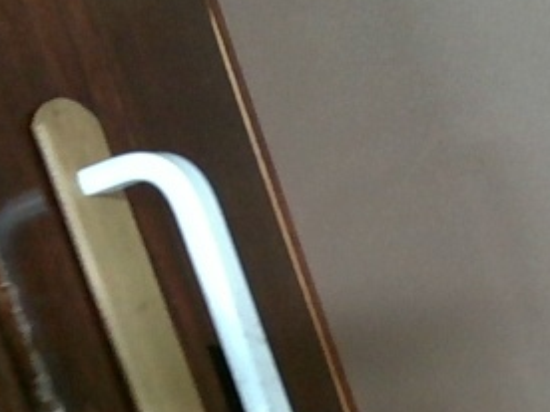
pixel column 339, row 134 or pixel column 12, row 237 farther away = pixel column 339, row 134
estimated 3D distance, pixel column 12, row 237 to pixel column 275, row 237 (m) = 0.166
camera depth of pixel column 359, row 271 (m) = 0.359
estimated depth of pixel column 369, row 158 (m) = 0.353
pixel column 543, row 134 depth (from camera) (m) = 0.323
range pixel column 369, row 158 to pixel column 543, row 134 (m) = 0.078
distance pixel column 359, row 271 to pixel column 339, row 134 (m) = 0.064
